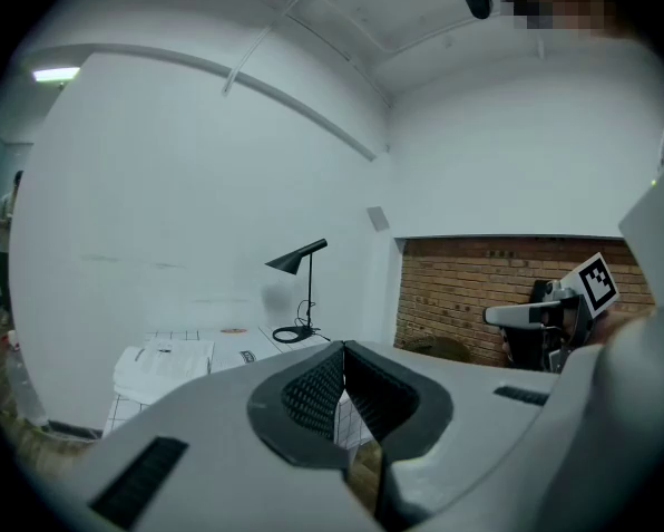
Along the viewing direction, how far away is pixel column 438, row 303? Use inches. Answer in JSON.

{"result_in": 47.4}

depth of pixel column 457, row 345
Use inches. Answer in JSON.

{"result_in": 39.0}

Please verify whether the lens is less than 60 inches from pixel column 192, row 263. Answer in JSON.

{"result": true}

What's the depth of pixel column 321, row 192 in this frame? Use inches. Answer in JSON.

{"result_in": 42.5}

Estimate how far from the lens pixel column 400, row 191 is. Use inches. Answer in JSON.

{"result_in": 53.6}

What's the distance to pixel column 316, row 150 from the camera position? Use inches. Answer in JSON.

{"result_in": 40.3}

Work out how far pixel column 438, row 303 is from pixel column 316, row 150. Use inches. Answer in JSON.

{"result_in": 58.8}

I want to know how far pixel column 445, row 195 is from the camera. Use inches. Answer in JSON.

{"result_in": 42.5}

